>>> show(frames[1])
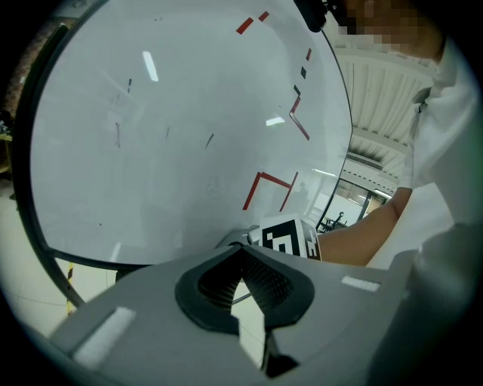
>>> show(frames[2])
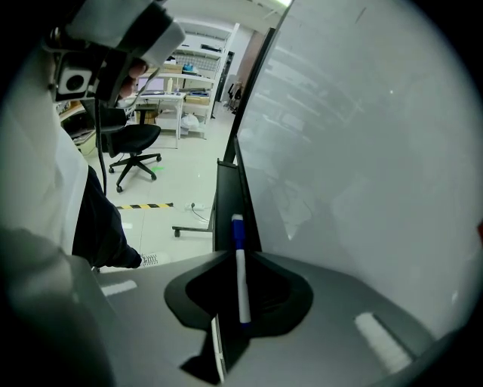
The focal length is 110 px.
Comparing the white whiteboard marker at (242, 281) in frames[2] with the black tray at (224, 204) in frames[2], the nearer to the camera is the white whiteboard marker.
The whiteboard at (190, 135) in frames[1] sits 0.13 meters from the camera.
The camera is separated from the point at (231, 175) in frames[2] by 0.19 meters.
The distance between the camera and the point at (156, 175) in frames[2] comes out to 1.08 meters.
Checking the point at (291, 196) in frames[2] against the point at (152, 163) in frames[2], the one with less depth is the point at (291, 196) in frames[2].
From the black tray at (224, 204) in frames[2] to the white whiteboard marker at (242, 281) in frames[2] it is 0.09 meters.
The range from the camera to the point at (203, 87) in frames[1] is 0.11 meters.
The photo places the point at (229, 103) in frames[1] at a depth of 0.14 meters.
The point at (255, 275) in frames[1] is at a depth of 0.08 meters.
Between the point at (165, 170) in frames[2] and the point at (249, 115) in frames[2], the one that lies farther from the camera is the point at (165, 170) in frames[2].
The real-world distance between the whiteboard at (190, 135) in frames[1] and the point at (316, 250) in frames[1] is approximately 0.21 meters.
